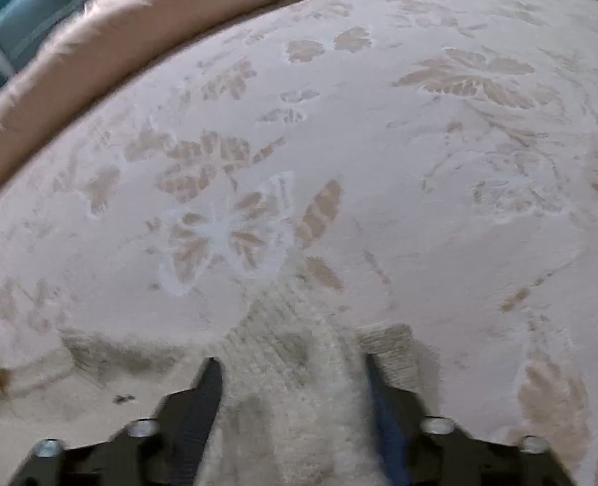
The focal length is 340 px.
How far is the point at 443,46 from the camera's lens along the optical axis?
0.316 metres

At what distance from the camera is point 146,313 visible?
0.220 metres

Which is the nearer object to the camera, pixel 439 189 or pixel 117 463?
pixel 117 463

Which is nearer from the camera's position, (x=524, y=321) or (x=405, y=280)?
(x=524, y=321)

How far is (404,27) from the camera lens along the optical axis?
0.370 meters

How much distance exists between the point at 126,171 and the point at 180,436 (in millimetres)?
358

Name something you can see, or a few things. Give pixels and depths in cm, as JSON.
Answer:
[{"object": "pink folded blanket", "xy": [202, 1], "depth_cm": 56.8}, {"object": "bedspread", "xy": [482, 150], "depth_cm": 21.2}]

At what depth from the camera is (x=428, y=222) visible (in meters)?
0.191

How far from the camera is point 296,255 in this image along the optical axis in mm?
207

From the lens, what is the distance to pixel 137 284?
239mm

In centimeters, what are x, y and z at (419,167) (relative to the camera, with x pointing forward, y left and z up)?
(21.9, -8.2, 5.3)

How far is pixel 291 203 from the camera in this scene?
0.234 meters

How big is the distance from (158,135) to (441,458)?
41.7 centimetres

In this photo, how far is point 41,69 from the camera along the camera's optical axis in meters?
0.523

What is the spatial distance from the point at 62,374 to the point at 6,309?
0.742 ft

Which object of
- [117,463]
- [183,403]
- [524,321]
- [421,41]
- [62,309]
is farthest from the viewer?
[421,41]

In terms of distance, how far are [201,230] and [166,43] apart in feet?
1.983

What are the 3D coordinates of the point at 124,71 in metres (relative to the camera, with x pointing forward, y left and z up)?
(0.617, 0.383, 0.396)
